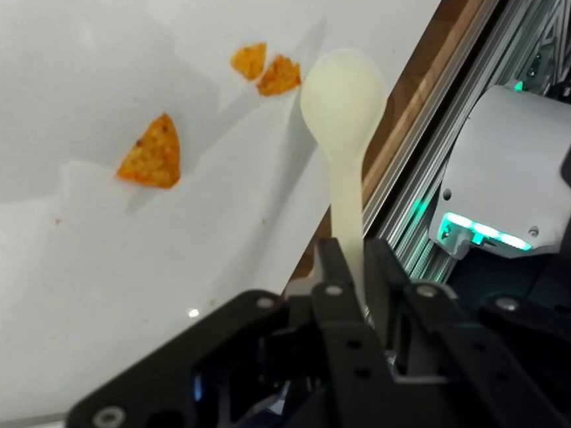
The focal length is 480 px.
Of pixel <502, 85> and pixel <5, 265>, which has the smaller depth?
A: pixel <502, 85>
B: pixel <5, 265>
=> B: pixel <5, 265>
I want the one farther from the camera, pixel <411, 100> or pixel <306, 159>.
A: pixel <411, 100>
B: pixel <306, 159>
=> A: pixel <411, 100>
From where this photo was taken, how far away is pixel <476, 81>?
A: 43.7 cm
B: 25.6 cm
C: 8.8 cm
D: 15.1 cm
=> A: 43.7 cm
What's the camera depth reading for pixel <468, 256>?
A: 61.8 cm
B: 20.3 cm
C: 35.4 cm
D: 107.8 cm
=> A: 61.8 cm
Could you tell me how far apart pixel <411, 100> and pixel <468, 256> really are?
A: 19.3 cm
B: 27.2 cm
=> B: 27.2 cm
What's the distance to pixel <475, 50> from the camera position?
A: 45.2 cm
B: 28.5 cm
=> A: 45.2 cm
